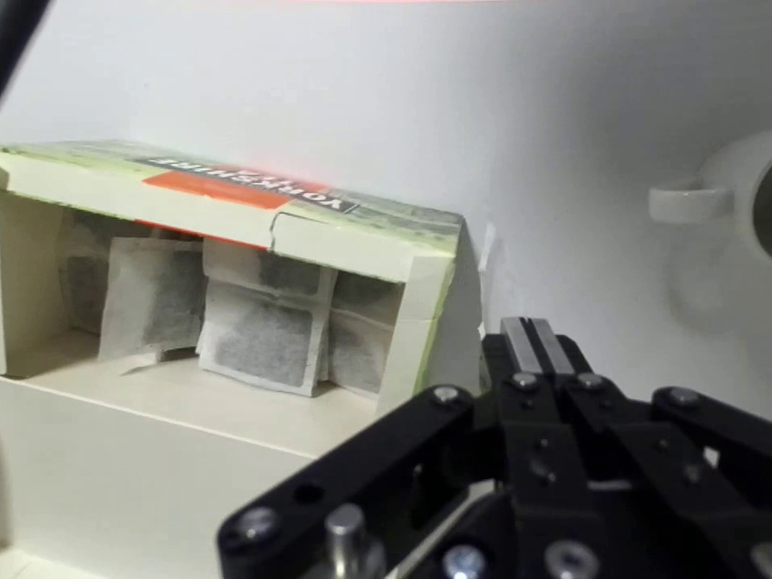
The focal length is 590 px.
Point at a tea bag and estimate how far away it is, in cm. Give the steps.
Position in the image: (155, 278)
Edges: (107, 296), (202, 306)
Size in the image = √((202 - 107)² + (306 - 296)²) = 96 px
Actual size ≈ 6.2 cm
Distance = focal length · actual size / size in the image = 590 · 6.2 / 96 = 38.1 cm
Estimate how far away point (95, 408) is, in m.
0.330
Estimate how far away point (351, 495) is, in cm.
9.3
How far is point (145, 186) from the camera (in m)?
0.276
